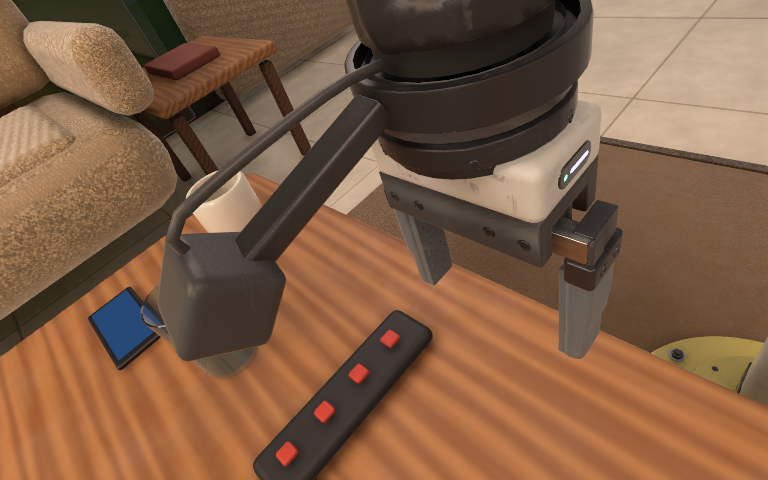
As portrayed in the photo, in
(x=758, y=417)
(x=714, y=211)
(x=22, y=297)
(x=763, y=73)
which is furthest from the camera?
(x=763, y=73)

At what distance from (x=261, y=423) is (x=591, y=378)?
0.306 m

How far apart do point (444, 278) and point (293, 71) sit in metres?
2.294

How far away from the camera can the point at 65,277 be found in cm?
158.1

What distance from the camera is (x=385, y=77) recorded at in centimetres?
12.5

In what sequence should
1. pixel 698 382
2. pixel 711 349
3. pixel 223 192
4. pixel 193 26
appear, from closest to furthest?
pixel 698 382 < pixel 223 192 < pixel 711 349 < pixel 193 26

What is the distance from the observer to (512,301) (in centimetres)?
43.8

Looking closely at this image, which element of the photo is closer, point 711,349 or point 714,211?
point 711,349

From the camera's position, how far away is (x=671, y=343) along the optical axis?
77.4cm

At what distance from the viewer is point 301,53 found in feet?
7.845

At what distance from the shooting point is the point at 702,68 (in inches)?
55.36

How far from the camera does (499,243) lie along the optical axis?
146mm

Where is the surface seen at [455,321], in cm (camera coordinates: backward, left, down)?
(-44.0, -7.3, 8.3)

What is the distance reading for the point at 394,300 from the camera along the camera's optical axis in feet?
1.579

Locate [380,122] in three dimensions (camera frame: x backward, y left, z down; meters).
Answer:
(-0.113, 0.001, -0.031)

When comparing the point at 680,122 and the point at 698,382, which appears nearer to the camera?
the point at 698,382

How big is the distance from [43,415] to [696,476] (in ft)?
2.133

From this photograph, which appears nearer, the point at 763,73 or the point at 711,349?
the point at 711,349

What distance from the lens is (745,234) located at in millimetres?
918

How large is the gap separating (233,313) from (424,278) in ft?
0.464

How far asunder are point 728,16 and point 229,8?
6.793ft

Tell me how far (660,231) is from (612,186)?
187 millimetres

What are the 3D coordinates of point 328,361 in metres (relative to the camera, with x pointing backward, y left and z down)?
(-0.448, 0.058, 0.126)
